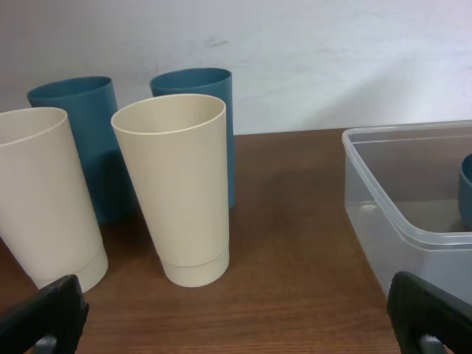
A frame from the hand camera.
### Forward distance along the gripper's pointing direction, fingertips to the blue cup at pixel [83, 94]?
25.7 centimetres

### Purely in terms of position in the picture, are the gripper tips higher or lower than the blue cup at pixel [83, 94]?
Lower

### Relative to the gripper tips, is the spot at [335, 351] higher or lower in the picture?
Lower

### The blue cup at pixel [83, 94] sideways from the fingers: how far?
Left by 16.0 centimetres

